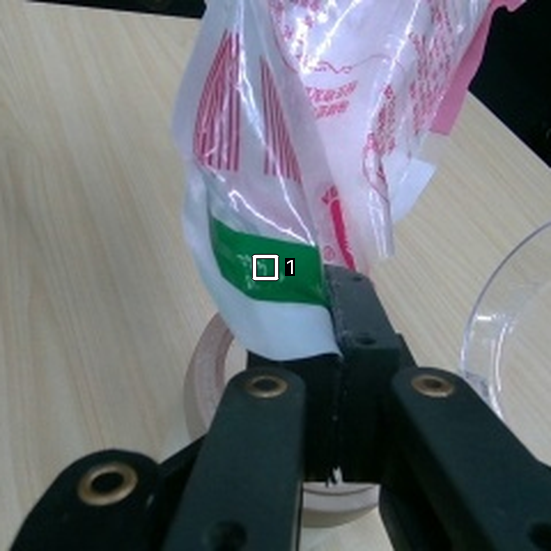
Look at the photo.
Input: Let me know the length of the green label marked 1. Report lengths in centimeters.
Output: 2.3 centimeters
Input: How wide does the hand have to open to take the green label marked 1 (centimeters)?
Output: 1.3 centimeters
